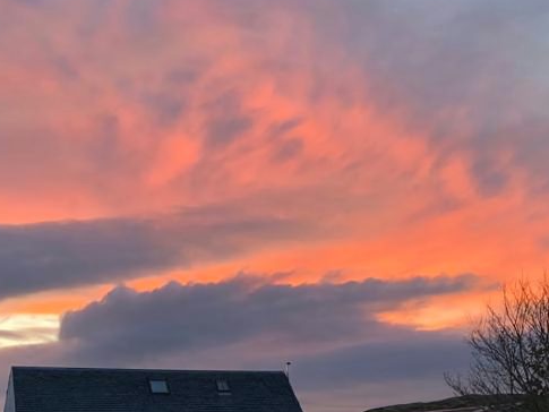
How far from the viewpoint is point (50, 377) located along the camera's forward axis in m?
59.3

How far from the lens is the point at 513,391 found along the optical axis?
4820cm

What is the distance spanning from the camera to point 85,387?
5911 centimetres

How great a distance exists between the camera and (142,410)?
58009mm

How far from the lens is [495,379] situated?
162 ft

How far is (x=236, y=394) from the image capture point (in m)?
61.7

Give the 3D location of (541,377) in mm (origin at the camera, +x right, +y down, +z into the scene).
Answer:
(13264, 8562, 47244)

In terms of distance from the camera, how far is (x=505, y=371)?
1920 inches

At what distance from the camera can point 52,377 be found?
5938cm

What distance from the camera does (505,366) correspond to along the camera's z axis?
48644mm

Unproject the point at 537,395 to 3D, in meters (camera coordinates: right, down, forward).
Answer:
(12.97, 9.41, 46.96)
